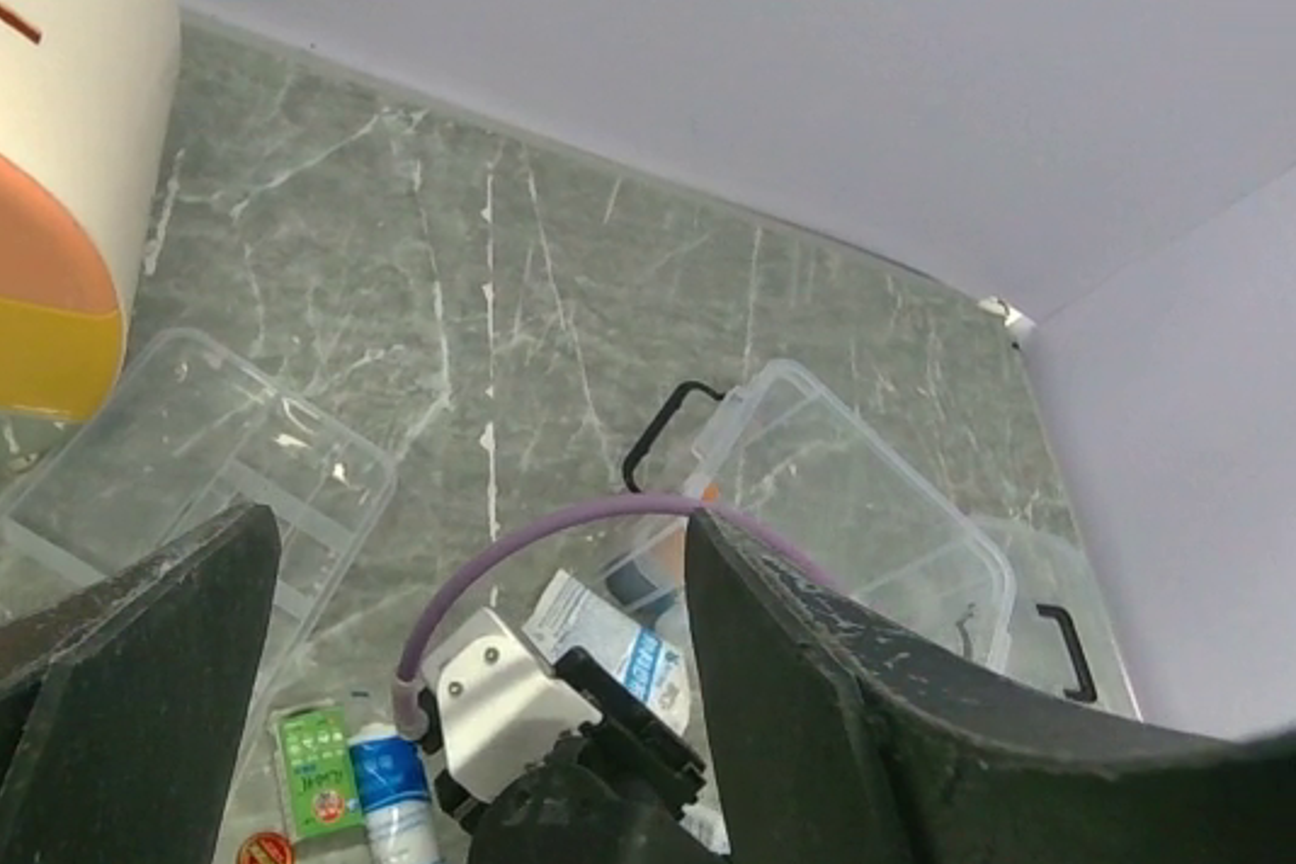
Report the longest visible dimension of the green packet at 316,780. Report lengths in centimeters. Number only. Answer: 6.0
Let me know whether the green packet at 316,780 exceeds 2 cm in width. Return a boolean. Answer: true
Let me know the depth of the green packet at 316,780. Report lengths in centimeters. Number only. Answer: 45.4
